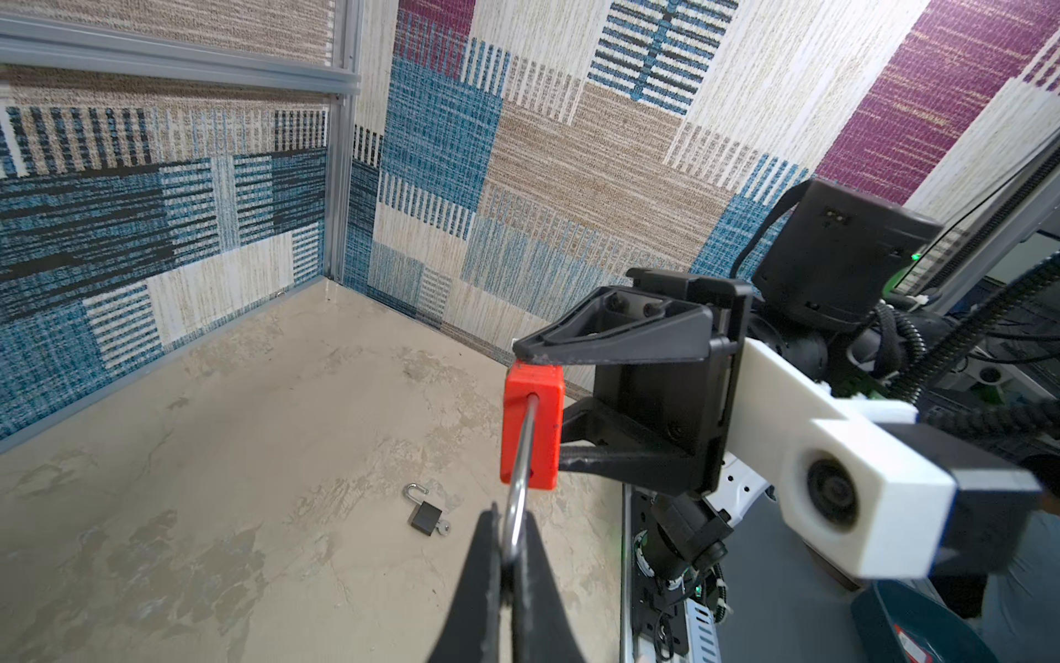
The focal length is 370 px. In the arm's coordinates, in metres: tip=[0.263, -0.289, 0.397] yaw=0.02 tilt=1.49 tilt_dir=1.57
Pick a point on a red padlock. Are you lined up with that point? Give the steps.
Red padlock: pixel (528, 378)
Going straight down, the gripper lands at: (505, 535)
Offset right in the picture ≈ 0.006 m
Offset up in the picture ≈ 0.049 m
Picture right, in the arm's axes = (cos(yaw), sin(yaw)) = (cos(0.02), sin(0.02)) = (1.000, 0.020)
Picture up, in the arm's axes = (-sin(yaw), cos(yaw)) = (-0.020, 1.000)
Move = offset right × picture right + offset up × picture up = 0.006 × (1.000, 0.020) + 0.049 × (-0.020, 1.000) = (0.005, 0.049) m
New position = tip + move = (0.263, -0.289) + (0.005, 0.049) = (0.268, -0.240) m
Length of the move = √(0.005² + 0.049²) = 0.049 m
Lined up (within 0.02 m)? 0.049 ≥ 0.02, so no
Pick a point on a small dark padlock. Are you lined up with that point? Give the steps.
Small dark padlock: pixel (428, 521)
Going straight down, the gripper lands at: (505, 535)
Offset right in the picture ≈ 0.001 m
Offset up in the picture ≈ 0.228 m
Picture right, in the arm's axes = (cos(yaw), sin(yaw)) = (cos(0.02), sin(0.02)) = (1.000, 0.020)
Picture up, in the arm's axes = (-sin(yaw), cos(yaw)) = (-0.020, 1.000)
Move = offset right × picture right + offset up × picture up = 0.001 × (1.000, 0.020) + 0.228 × (-0.020, 1.000) = (-0.004, 0.228) m
New position = tip + move = (0.263, -0.289) + (-0.004, 0.228) = (0.259, -0.061) m
Length of the move = √((-0.004)² + 0.228²) = 0.228 m
Lined up (within 0.02 m)? 0.228 ≥ 0.02, so no
